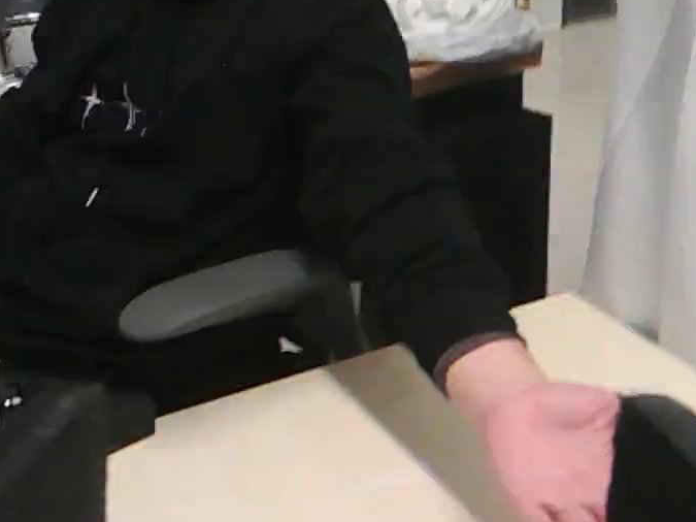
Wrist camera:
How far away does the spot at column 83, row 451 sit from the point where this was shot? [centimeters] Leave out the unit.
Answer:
10.8
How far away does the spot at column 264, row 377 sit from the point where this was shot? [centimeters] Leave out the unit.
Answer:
96.8
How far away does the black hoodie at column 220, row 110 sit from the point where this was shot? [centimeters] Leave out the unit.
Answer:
85.4
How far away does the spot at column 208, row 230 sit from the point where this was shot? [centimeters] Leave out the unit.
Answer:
86.6
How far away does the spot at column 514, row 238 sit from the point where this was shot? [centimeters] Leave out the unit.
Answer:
135.6
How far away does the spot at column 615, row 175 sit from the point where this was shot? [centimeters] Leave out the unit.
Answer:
95.4
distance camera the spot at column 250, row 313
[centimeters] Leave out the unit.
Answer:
80.9
